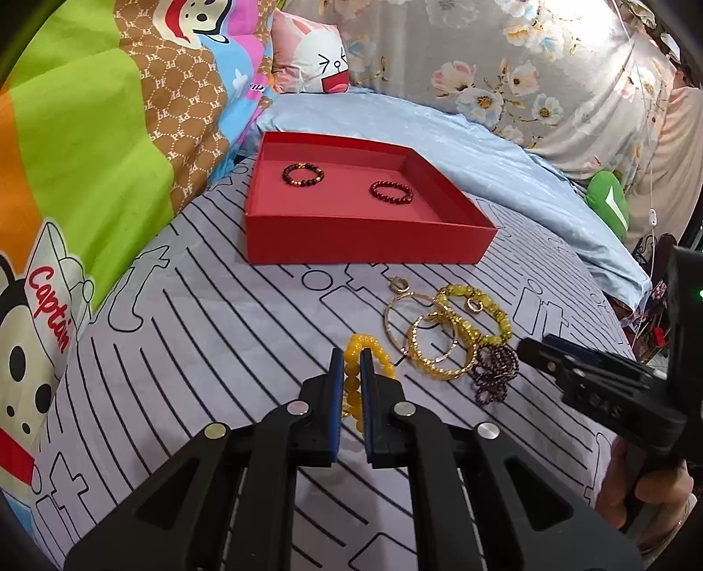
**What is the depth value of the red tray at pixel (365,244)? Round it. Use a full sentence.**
The range from the camera to the red tray at pixel (365,244) is 9 inches.

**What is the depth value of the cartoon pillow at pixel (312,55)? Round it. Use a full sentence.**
The range from the camera to the cartoon pillow at pixel (312,55) is 25 inches.

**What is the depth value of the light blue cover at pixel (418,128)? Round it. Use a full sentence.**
The range from the camera to the light blue cover at pixel (418,128) is 24 inches.

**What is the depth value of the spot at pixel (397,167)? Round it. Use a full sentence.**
The range from the camera to the spot at pixel (397,167) is 17 inches.

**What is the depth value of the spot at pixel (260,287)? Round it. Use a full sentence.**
The range from the camera to the spot at pixel (260,287) is 8 inches.

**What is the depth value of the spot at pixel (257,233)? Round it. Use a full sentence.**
The range from the camera to the spot at pixel (257,233) is 8 inches.

